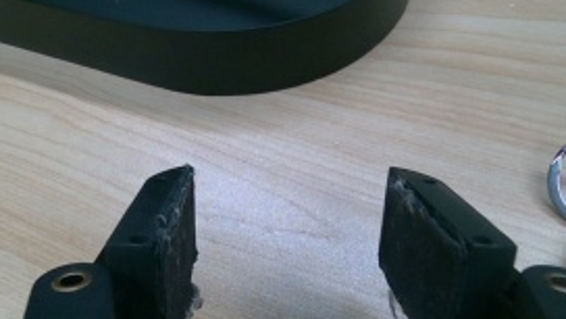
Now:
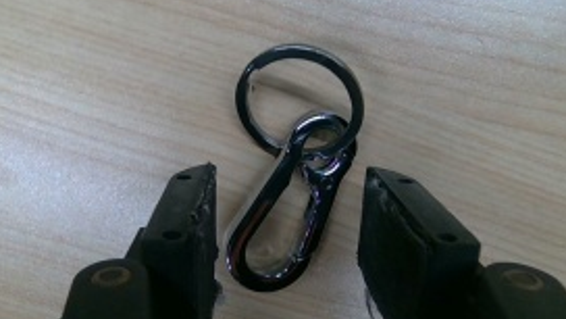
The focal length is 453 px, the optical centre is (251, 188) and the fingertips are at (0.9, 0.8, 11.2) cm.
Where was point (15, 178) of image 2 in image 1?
[343, 237]
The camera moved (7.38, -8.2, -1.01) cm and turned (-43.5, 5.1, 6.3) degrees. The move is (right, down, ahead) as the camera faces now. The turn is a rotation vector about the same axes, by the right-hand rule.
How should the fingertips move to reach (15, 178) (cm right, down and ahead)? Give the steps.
Match in image 1: (343, 237)
Lens distortion: small
Without the rotation = (343, 237) rotated by (43.5, -5.1, -6.3) degrees = (301, -167)
Parallax in y = -167 − 178 = -345 px
Pixels from centre = -167 − 188 = -355 px
Depth = (focal length × move down − pixels from centre × move ahead) / parallax = (453 × (-8.2) − (-355) × (-1.01)) / (-345) = (-3714.6 − 358.55) / (-345) = -4073.15 / (-345) = 11.8 cm
Right of the camera = (x − centre x) × depth / focal length = (15 − 251) × 11.8 / 453 = -6.1 cm
Down from the camera = (y − centre y) × depth / focal length = (178 − 188) × 11.8 / 453 = -0.3 cm
From the fingertips = (right, down, depth) − fingertips = (-6.1, -0.3, 11.8) − (0.9, 0.8, 11.2) = (-7.0, -1.1, 0.6) cm
Between the fingers? no
